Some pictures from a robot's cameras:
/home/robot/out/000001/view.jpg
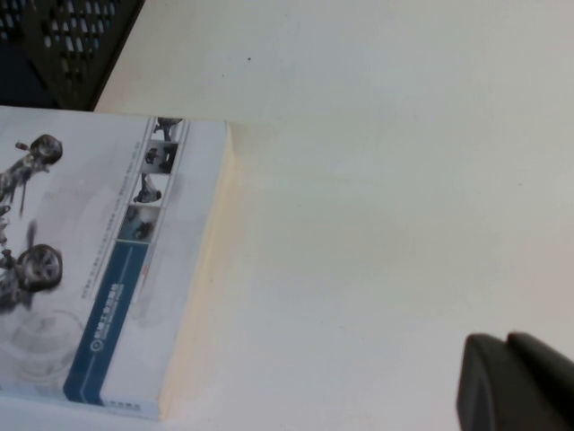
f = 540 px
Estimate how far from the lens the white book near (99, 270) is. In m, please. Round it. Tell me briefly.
Somewhere near 0.32 metres.

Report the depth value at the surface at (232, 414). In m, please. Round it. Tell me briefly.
0.30 metres from the camera.

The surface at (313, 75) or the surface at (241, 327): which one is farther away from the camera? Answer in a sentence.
That would be the surface at (313, 75).

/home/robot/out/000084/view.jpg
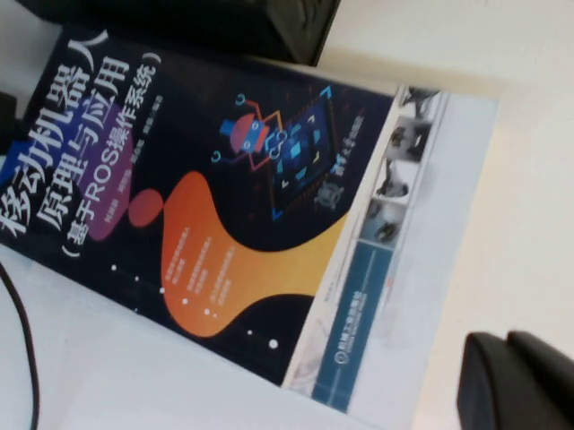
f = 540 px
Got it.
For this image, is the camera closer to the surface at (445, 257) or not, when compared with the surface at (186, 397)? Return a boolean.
True

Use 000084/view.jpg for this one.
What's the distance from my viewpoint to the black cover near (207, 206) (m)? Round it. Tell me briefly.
Approximately 0.32 metres.

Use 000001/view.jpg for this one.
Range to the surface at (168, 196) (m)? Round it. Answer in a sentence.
The depth is 0.35 metres.

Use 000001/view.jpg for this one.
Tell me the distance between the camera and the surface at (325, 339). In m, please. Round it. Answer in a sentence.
I'd say 0.32 metres.

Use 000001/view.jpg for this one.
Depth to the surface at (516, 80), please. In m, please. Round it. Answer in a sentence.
The camera is 0.42 metres from the surface at (516, 80).

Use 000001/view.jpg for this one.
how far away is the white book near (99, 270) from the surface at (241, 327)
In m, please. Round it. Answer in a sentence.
It's about 0.09 metres.

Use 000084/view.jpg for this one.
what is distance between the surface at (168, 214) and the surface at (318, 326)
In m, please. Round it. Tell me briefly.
approx 0.11 metres

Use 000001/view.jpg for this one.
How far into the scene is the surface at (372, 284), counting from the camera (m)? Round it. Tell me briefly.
0.34 metres or so.

